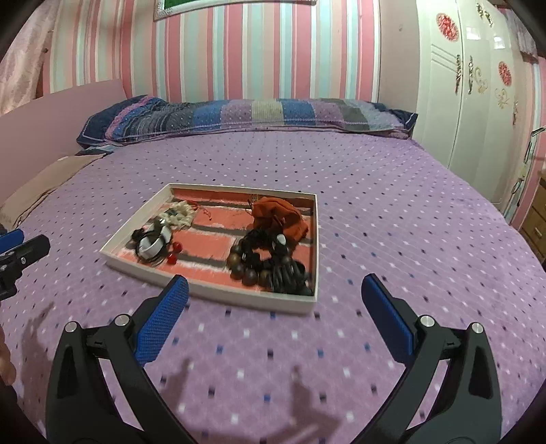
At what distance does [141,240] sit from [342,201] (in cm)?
40.0

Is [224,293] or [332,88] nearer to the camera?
[224,293]

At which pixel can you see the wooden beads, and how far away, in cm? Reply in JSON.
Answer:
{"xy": [240, 269], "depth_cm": 26.8}

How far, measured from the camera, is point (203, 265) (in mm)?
291

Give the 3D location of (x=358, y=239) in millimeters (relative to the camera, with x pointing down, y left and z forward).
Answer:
(38, -147, 338)

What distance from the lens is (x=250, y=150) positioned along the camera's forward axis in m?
0.741

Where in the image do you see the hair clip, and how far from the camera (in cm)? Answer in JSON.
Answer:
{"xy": [290, 277], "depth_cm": 23.4}

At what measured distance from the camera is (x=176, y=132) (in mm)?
996

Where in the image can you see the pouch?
[280,218]

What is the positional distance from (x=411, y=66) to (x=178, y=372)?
63.89 inches

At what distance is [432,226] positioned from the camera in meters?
0.357

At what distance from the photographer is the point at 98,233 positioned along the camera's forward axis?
0.341 m

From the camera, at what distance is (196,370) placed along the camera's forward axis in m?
0.163

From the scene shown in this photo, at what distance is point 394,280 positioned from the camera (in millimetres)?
259

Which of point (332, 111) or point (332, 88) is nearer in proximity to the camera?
point (332, 111)

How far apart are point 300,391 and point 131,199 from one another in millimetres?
536

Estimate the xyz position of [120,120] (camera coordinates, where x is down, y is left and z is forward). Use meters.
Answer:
(-0.656, 1.032, 1.042)

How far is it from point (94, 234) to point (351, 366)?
1.682ft

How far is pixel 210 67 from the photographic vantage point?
1.326 meters

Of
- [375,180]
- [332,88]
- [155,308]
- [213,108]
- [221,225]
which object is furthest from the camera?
[332,88]
